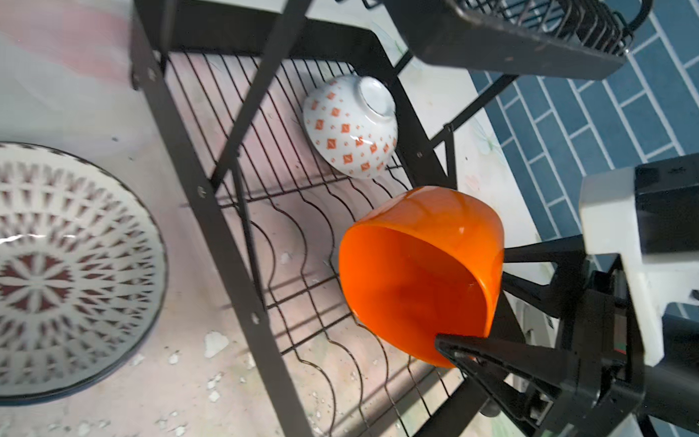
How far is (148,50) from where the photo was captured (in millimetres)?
262

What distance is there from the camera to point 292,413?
219 mm

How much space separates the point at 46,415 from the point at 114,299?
0.262ft

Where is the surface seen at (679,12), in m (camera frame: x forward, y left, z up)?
(0.567, -0.494, 0.284)

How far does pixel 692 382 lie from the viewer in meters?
0.170

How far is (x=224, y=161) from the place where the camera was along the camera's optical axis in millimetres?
226

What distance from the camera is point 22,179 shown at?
0.585ft

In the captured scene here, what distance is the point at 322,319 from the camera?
324 millimetres

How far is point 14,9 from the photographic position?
29.0 cm

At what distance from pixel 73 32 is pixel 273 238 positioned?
0.239 meters

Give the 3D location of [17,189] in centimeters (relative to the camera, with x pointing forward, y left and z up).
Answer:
(18.0, 17.8, 1.4)

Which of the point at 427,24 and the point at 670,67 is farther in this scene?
the point at 670,67

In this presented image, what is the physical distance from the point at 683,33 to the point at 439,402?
632 mm

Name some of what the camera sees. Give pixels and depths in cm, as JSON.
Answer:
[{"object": "dish rack", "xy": [204, 195], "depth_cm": 24.9}, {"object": "orange-patterned bowl", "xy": [350, 129], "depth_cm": 36.5}]

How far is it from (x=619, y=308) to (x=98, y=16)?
18.36 inches

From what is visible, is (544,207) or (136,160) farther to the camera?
(544,207)

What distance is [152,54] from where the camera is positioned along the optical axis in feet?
0.848

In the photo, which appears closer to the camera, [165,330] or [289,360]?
[165,330]
